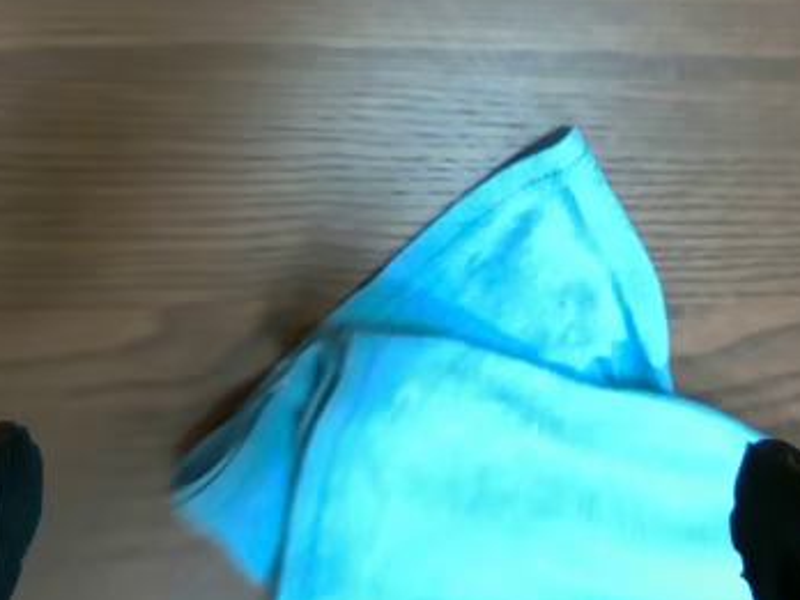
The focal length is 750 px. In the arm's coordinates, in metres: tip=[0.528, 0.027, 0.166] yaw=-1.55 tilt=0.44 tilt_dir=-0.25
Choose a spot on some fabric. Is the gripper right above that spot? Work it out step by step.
Fabric: pixel (465, 465)
Where the gripper would land: (330, 281)
Offset right in the picture ~ 0.050 m
Offset up in the picture ~ -0.067 m
Picture right, in the arm's axes = (cos(yaw), sin(yaw)) = (cos(-1.55), sin(-1.55)) = (0.021, -1.000)
Picture up, in the arm's axes = (-sin(yaw), cos(yaw)) = (1.000, 0.021)
Move = offset right * picture right + offset up * picture up = 0.050 * (0.021, -1.000) + (-0.067) * (1.000, 0.021) = (-0.066, -0.051) m
Target = tip + move = (0.528, 0.027) + (-0.066, -0.051) = (0.462, -0.024) m
Length of the move = sqrt((-0.066)**2 + (-0.051)**2) = 0.083 m
Lined up (within 0.02 m)? 0.083 >= 0.02, so no
